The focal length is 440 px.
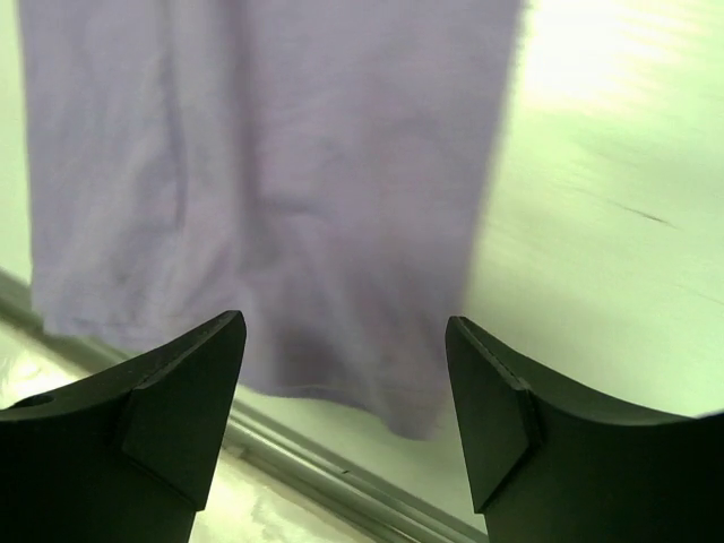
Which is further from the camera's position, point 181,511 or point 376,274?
point 376,274

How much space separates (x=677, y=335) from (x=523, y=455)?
0.116 meters

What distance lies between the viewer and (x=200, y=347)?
114 mm

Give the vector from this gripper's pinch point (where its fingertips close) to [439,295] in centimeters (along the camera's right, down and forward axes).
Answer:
(3.8, -0.9, 3.2)

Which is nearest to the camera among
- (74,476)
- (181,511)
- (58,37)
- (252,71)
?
(74,476)

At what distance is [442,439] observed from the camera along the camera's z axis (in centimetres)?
19.7

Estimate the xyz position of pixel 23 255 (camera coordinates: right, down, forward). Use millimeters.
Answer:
(-188, -13, 243)

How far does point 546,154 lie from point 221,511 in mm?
241

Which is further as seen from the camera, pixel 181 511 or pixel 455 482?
pixel 455 482

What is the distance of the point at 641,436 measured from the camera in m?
0.048

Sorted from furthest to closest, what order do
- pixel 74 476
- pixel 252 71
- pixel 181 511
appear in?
pixel 252 71 > pixel 181 511 > pixel 74 476

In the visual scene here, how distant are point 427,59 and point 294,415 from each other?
0.168 metres

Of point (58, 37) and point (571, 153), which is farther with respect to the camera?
point (58, 37)

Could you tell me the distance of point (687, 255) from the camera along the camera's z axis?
15.4cm

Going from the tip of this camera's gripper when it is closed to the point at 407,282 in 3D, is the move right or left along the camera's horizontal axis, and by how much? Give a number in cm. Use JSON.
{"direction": "right", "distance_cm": 2.5}

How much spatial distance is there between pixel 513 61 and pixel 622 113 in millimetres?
41

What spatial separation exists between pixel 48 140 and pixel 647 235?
10.68 inches

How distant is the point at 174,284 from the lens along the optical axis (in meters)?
0.219

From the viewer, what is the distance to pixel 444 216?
17.4 cm

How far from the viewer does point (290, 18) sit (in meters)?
0.172

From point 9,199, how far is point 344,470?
0.228 metres

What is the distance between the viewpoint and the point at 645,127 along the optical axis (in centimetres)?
14.9

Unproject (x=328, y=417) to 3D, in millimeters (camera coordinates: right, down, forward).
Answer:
(-16, 67, 212)

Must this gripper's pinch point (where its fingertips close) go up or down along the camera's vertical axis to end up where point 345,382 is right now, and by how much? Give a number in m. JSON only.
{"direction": "down", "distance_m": 0.032}

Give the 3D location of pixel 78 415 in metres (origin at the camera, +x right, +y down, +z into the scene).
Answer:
(-0.043, 0.021, 0.066)

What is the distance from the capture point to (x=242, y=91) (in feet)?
0.604

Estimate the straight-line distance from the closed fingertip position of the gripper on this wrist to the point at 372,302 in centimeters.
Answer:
4.3
